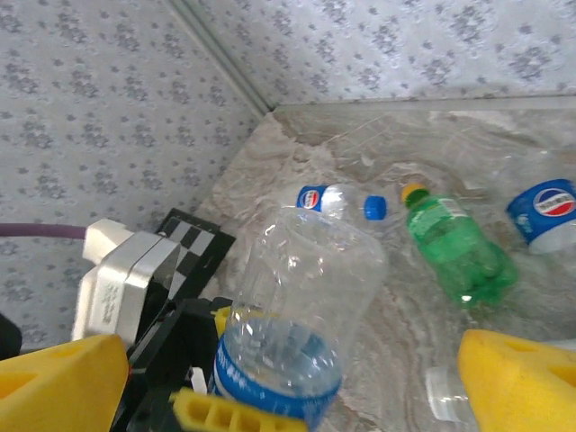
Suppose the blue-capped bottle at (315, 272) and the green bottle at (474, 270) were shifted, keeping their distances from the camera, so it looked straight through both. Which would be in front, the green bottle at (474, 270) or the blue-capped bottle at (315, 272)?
the blue-capped bottle
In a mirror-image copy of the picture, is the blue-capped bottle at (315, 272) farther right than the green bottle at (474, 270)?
yes
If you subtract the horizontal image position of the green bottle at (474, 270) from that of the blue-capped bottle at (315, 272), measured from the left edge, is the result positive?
no
